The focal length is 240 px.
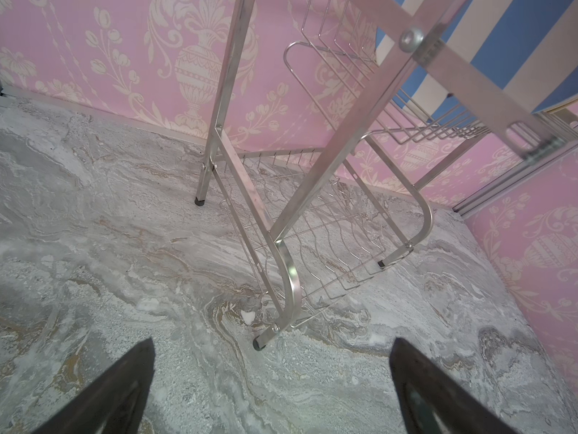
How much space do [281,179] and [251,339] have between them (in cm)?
31.1

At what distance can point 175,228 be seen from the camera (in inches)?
14.26

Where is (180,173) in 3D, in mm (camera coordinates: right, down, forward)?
(-195, -72, 421)

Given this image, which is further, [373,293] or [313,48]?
[373,293]

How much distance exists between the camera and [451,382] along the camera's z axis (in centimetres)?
7.5

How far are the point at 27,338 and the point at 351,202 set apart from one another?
578 millimetres

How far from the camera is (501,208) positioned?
0.782 meters

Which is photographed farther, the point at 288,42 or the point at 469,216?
the point at 469,216

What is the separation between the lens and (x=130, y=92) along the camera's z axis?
1.391 ft

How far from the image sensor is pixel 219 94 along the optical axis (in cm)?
26.6

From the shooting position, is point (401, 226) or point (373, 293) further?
point (401, 226)

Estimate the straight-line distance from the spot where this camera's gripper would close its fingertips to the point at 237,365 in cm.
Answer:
24.9

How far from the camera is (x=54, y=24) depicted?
0.335 metres

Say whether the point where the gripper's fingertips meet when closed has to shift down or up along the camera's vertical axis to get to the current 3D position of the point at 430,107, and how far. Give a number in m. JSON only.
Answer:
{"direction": "up", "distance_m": 0.150}

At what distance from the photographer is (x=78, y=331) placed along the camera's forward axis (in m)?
0.248

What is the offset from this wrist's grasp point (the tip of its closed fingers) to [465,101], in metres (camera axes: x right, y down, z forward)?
(0.088, -0.099, 0.022)

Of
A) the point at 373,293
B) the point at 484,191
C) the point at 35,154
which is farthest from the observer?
the point at 484,191

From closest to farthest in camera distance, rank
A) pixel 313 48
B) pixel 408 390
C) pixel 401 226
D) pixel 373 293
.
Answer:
pixel 408 390 < pixel 313 48 < pixel 373 293 < pixel 401 226

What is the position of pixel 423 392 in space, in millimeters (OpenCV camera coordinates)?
(42, 51, 80)

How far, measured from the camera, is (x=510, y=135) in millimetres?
110

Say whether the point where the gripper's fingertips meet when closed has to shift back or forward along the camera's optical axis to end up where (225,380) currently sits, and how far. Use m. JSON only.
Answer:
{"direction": "forward", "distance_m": 0.193}

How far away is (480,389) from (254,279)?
17.55 inches

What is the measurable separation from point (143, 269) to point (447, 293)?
0.612m

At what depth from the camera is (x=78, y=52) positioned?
365 mm

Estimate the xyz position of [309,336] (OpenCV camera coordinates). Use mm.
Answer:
(29, 165, 367)

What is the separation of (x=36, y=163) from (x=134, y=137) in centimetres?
14.2

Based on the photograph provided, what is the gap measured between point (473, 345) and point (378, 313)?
0.751ft
